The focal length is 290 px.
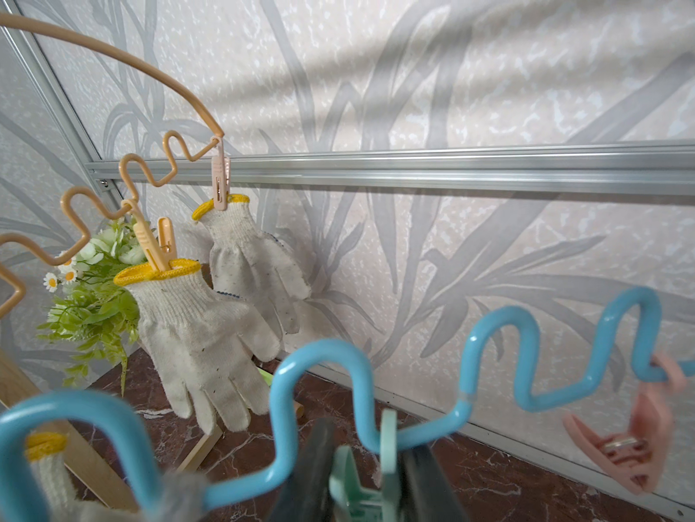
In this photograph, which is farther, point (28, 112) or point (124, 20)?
point (28, 112)

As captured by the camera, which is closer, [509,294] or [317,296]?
[509,294]

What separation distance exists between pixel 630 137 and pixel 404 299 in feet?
0.955

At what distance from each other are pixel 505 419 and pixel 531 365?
17.24 inches

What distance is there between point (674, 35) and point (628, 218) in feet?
0.413

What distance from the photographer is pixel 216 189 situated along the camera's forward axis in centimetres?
33.0

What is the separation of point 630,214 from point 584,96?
105 millimetres

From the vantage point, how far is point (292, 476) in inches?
2.75

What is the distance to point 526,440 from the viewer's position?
43.0 centimetres

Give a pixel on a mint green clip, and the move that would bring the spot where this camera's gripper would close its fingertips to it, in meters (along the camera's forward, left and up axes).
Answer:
[388,461], offset (-0.021, -0.005, 0.004)

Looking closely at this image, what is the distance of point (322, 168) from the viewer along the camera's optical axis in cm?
36.2

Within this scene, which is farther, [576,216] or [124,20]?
[124,20]

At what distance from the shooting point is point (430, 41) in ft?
0.864

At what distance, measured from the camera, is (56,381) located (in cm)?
69.1

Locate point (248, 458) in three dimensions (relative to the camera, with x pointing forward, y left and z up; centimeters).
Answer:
(48.1, 15.8, -29.6)

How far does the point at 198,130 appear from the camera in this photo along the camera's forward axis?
0.483m

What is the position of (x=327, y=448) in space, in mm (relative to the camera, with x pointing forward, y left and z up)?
(81, 5, -48)

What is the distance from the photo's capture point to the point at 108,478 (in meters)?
0.377
